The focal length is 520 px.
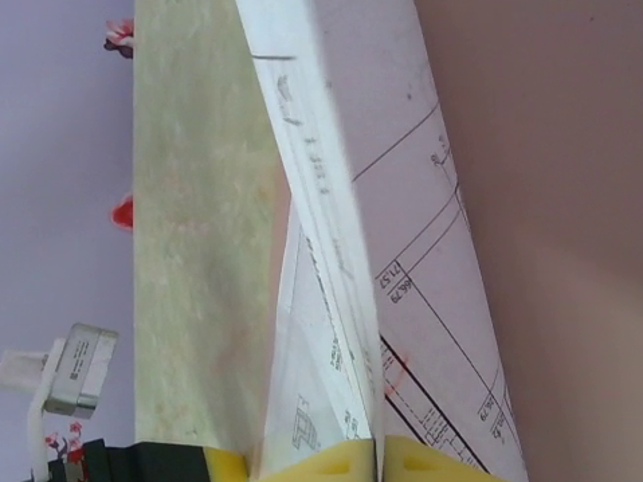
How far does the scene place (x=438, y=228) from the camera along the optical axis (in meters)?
0.136

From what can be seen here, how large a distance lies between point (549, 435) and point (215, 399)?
0.851ft

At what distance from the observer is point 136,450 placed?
0.269 meters

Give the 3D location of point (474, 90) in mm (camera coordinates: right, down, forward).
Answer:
(43, -42, 146)

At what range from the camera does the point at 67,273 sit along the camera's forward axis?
559 millimetres

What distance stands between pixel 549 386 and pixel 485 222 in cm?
4.7

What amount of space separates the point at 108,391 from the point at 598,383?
1.940ft

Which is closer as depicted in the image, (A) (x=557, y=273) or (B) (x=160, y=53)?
(A) (x=557, y=273)

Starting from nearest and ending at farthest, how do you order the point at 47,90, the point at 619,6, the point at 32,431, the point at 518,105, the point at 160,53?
1. the point at 619,6
2. the point at 518,105
3. the point at 32,431
4. the point at 160,53
5. the point at 47,90

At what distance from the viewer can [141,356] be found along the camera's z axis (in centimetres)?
51.9

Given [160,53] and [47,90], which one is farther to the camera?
[47,90]

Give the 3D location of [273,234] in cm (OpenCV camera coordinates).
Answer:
(-2.3, -0.3, 26.3)

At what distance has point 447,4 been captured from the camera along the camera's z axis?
0.153m

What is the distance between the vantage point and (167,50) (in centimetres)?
39.3

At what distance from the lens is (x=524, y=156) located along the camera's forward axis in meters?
0.132

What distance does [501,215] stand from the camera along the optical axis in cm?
14.0

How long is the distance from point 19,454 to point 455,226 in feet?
2.017
